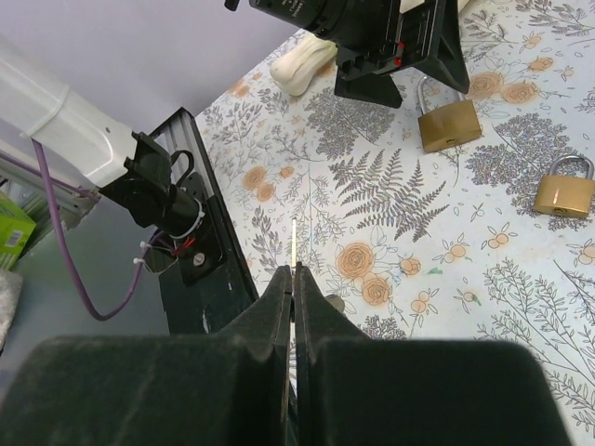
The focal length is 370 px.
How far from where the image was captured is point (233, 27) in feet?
2.156

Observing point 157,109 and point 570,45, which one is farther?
point 157,109

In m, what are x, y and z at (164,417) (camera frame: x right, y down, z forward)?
(-0.011, 0.016, 0.030)

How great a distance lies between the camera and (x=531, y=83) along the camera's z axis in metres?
0.366

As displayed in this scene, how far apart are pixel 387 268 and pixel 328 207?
10.9 cm

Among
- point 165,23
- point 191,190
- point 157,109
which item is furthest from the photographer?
point 157,109

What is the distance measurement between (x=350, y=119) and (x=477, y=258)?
0.249 meters

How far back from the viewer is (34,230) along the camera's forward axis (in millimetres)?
825

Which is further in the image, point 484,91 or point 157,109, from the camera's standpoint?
point 157,109

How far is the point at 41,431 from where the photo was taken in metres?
0.030

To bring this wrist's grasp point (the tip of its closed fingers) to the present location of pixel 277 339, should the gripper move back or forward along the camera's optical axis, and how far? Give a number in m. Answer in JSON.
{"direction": "back", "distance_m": 0.072}

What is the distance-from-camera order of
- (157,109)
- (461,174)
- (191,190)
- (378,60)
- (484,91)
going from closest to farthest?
(378,60)
(461,174)
(484,91)
(191,190)
(157,109)

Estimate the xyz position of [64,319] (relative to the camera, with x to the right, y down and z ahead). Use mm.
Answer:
(-389, 153, 602)

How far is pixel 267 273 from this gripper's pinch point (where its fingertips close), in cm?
27.8

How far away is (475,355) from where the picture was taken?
0.110 ft

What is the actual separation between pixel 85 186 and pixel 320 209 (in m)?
0.580

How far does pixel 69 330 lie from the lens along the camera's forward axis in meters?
0.578

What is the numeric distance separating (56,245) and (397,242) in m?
0.714

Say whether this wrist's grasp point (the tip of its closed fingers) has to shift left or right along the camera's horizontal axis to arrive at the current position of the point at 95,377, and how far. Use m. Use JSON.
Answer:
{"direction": "left", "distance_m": 0.017}

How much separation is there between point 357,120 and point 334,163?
2.64 inches

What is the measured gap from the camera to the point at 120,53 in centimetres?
62.5

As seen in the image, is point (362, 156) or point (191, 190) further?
point (191, 190)

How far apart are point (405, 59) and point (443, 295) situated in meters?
0.203

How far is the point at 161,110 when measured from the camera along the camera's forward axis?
28.34 inches

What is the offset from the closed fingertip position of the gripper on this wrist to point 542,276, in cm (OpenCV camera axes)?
(19.2, 1.9, 13.2)

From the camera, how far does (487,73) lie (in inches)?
15.69

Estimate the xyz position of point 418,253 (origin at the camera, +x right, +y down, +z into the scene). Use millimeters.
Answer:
(113, 24, 342)
